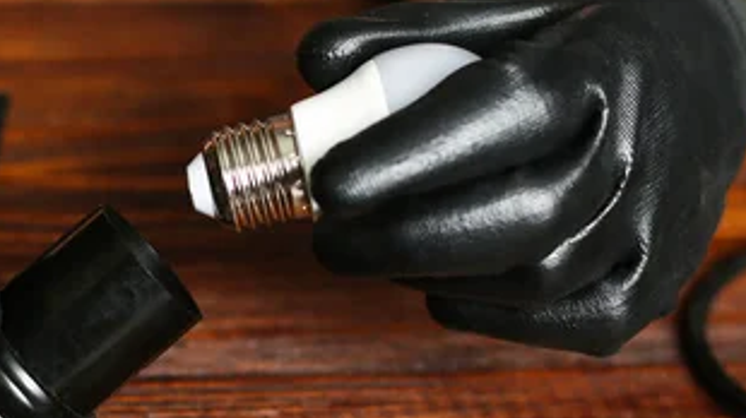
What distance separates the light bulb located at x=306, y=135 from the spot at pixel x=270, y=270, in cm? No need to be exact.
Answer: The distance is about 14 cm.
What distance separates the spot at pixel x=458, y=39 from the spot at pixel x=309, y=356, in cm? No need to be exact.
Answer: The distance is about 12 cm.
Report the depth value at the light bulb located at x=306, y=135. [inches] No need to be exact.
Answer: It's about 22 in away.
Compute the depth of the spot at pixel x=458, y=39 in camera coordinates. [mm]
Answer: Around 596 mm.
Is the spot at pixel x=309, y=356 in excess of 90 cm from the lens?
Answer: No.
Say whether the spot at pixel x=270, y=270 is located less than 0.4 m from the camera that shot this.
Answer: No.
